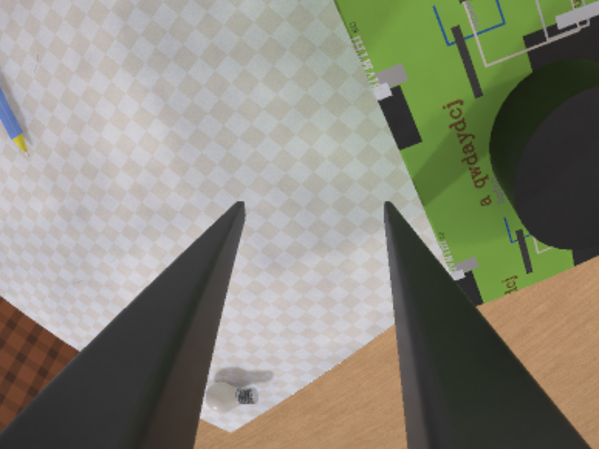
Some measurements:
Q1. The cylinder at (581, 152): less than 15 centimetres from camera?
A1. Yes.

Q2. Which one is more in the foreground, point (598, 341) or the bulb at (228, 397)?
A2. The bulb at (228, 397).

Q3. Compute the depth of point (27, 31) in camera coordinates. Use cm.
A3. 19.1 centimetres.

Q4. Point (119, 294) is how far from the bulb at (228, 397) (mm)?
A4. 100 millimetres.

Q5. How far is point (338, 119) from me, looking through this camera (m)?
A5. 0.206 metres.

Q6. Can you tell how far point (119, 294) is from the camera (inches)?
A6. 11.1 inches.

